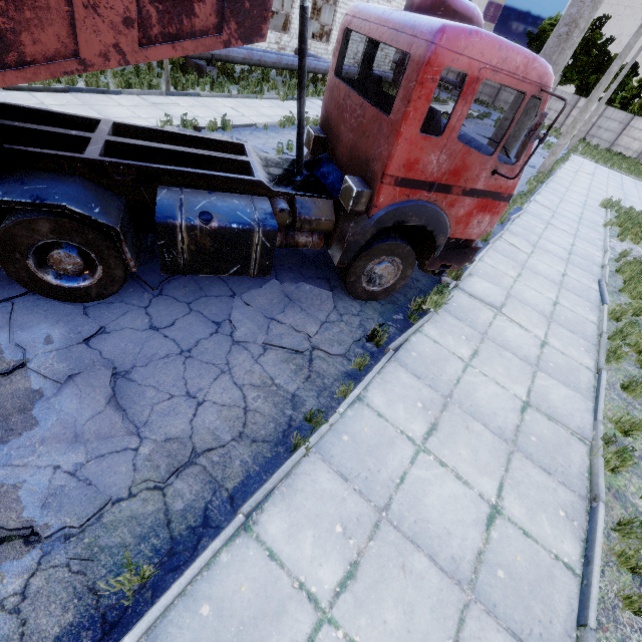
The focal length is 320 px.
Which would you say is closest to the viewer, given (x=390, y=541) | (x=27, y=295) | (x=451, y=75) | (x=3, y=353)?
(x=390, y=541)

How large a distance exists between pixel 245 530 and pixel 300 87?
523 centimetres

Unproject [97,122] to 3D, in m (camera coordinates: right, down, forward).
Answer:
(-3.13, -2.78, 4.50)

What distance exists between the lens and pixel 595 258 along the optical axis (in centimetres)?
1057

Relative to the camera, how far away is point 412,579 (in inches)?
119

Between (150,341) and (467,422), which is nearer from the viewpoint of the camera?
(150,341)

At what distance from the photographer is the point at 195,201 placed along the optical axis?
3.94 metres

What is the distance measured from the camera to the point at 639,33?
548 inches

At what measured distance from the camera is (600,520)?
377 centimetres

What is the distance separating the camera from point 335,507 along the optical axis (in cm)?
330

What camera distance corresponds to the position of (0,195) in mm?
3164

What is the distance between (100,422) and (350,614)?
9.65ft

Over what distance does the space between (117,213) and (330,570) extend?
4.42 meters

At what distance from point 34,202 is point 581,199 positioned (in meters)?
21.4

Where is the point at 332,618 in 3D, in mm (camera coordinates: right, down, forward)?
(97, 2490, 2688)

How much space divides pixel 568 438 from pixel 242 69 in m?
21.0

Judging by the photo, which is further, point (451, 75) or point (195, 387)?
point (451, 75)

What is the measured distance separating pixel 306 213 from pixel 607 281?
936 cm

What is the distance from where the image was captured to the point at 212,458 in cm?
333

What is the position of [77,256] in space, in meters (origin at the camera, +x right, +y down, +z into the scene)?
(-2.88, -0.77, 3.80)

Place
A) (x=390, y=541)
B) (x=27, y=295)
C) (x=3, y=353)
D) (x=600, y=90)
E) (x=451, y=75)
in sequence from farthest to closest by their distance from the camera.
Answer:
(x=451, y=75) > (x=600, y=90) > (x=27, y=295) > (x=3, y=353) > (x=390, y=541)

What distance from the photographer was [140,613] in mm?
2439

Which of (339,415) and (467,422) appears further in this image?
(467,422)
